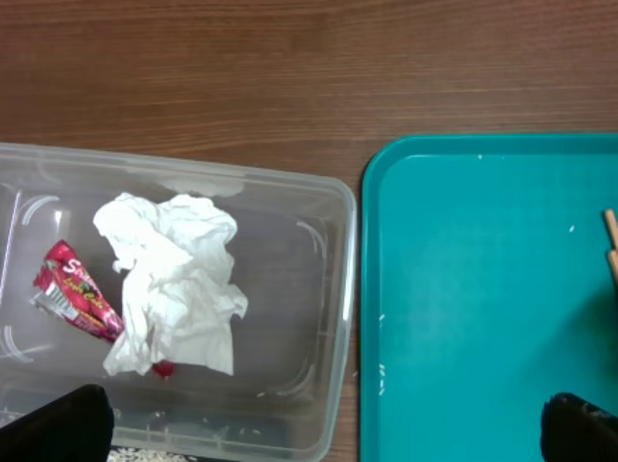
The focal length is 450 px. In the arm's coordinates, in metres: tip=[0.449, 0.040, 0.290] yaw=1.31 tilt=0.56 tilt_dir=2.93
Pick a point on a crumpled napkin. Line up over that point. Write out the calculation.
Crumpled napkin: at (167, 283)
Going straight down, the gripper lands at: (335, 335)
Offset right in the picture: about -0.123 m
Offset up in the picture: about 0.033 m
Picture right, in the arm's axes = (cos(yaw), sin(yaw)) = (cos(1.31), sin(1.31)) = (0.258, 0.966)
Picture up, in the arm's axes = (-sin(yaw), cos(yaw)) = (-0.966, 0.258)
Move = offset right * picture right + offset up * picture up = -0.123 * (0.258, 0.966) + 0.033 * (-0.966, 0.258) = (-0.064, -0.110) m
New position = tip + move = (0.449, 0.040) + (-0.064, -0.110) = (0.385, -0.070) m
Distance to move = sqrt((-0.064)^2 + (-0.110)^2) = 0.127 m
Lined up before the move (within 0.02 m)? 0.127 >= 0.02, so no
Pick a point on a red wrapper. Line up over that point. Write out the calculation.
Red wrapper: at (78, 290)
Going straight down, the gripper lands at: (335, 335)
Offset right in the picture: about -0.203 m
Offset up in the picture: about 0.027 m
Picture right, in the arm's axes = (cos(yaw), sin(yaw)) = (cos(1.31), sin(1.31)) = (0.258, 0.966)
Picture up, in the arm's axes = (-sin(yaw), cos(yaw)) = (-0.966, 0.258)
Move = offset right * picture right + offset up * picture up = -0.203 * (0.258, 0.966) + 0.027 * (-0.966, 0.258) = (-0.078, -0.189) m
New position = tip + move = (0.449, 0.040) + (-0.078, -0.189) = (0.371, -0.149) m
Distance to move = sqrt((-0.078)^2 + (-0.189)^2) = 0.204 m
Lined up before the move (within 0.02 m)? 0.204 >= 0.02, so no
